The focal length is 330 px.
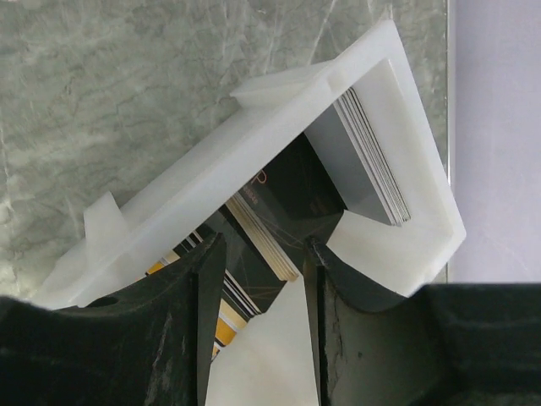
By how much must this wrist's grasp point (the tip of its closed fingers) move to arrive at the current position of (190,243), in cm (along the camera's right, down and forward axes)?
(-3.8, 0.4, 1.0)

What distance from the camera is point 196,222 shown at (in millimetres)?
100

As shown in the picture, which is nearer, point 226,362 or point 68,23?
point 68,23

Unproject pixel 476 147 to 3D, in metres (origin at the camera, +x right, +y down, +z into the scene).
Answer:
(0.191, -0.051, 0.315)

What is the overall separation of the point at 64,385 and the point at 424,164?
14.9cm

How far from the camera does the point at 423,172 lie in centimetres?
15.5

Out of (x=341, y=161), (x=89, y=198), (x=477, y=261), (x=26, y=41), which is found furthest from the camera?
(x=477, y=261)

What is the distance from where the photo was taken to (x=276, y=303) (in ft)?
0.623

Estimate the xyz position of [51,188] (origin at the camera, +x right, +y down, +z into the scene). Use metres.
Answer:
(-0.099, -0.005, 0.144)

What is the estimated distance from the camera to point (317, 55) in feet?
0.648

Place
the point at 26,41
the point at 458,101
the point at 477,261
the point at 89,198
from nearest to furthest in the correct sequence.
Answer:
the point at 26,41 < the point at 89,198 < the point at 458,101 < the point at 477,261

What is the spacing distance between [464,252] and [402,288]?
250mm

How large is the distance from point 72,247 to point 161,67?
9.4 cm

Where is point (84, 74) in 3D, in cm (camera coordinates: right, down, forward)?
(-8.2, -5.4, 14.1)

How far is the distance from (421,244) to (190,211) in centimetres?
12.8

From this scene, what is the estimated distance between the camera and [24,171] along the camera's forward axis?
0.452ft

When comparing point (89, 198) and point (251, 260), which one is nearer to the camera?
point (89, 198)

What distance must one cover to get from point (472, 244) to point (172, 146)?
33.0 centimetres

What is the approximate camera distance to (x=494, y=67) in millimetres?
279

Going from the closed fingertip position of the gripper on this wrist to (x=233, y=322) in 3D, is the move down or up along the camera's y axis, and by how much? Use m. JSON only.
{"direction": "down", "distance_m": 0.050}

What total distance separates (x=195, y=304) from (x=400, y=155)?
0.112 m

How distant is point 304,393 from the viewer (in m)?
0.150

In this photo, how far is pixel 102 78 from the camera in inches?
5.72

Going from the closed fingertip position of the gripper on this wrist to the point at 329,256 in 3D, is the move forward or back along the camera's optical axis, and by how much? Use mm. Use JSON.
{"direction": "back", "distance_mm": 40}

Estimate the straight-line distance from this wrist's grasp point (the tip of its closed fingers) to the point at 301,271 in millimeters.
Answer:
49

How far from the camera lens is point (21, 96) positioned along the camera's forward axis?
0.434ft

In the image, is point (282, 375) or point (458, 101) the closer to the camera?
point (282, 375)
